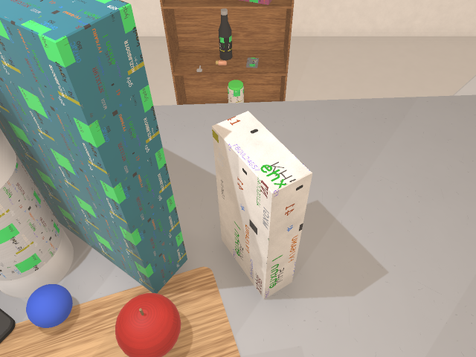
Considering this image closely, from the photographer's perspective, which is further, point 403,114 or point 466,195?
point 403,114

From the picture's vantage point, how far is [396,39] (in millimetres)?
2598

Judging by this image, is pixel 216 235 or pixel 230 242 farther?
pixel 216 235

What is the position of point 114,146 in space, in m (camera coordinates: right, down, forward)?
(-0.087, -0.023, 0.272)

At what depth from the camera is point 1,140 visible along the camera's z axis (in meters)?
0.33

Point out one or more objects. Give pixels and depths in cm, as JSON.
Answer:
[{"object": "box", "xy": [259, 200], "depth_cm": 31.3}]

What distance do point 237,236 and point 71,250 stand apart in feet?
0.66

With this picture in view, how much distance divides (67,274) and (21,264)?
6.7 cm

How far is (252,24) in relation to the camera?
1.83 m

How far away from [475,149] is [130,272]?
1.665 feet

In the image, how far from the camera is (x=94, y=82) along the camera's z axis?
0.23m

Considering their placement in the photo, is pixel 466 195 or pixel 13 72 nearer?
pixel 13 72

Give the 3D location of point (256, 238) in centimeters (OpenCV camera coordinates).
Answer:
(1.7, 5.5, 35.8)

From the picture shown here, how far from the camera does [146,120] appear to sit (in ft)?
0.95

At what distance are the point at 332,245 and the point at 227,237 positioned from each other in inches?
4.98

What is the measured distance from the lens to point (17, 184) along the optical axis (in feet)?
1.14

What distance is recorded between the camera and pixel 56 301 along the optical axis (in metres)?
0.38

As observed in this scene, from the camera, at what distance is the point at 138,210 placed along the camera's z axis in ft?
1.08
